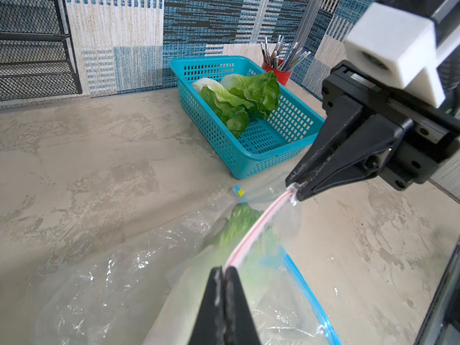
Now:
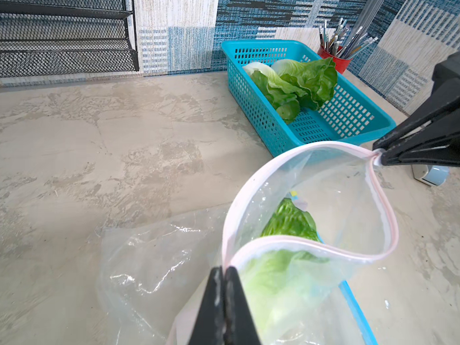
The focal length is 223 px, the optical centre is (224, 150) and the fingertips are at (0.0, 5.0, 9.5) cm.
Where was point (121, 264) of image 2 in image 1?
[67, 305]
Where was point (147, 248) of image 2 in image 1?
[98, 281]
